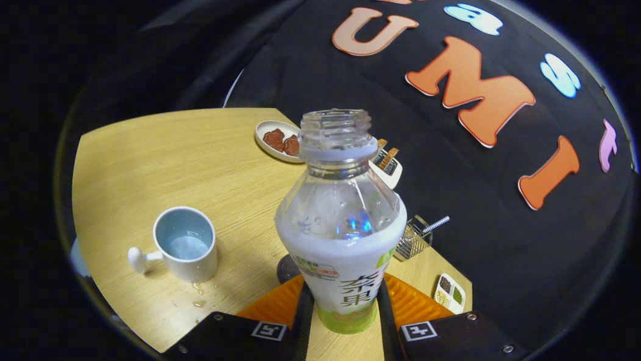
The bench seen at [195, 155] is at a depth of 418mm.
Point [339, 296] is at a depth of 90mm.
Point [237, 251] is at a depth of 285mm.
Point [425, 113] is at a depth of 517mm.
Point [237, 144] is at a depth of 547mm.
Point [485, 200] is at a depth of 463mm.
